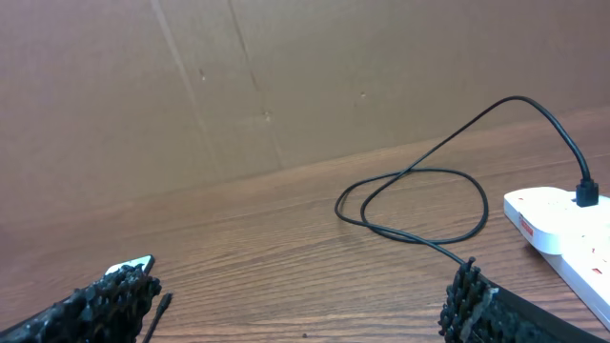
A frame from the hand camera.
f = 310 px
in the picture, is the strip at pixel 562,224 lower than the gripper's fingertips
No.
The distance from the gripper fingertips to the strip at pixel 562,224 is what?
That's about 27.1 cm.
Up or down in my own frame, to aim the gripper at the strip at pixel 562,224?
Move the gripper down.
